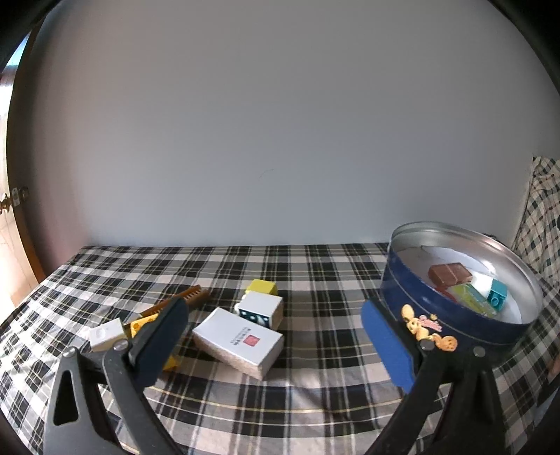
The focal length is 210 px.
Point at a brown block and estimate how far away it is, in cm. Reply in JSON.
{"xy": [449, 273], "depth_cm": 23.2}
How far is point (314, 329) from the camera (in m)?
0.21
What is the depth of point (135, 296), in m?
0.25
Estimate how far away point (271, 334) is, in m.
0.18
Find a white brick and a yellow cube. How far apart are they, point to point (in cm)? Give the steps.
White brick: at (107, 334), depth ≈ 16.1 cm
Yellow cube: at (262, 288), depth ≈ 23.8 cm
Gap in the image plane ≈ 17.3 cm
Depth gap = 23.8 - 16.1 = 7.7 cm
Straight-line distance = √(gap in the image plane² + depth gap²) = √(17.3² + 7.7²) = 18.9 cm
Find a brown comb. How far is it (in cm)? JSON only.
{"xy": [199, 296], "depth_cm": 24.4}
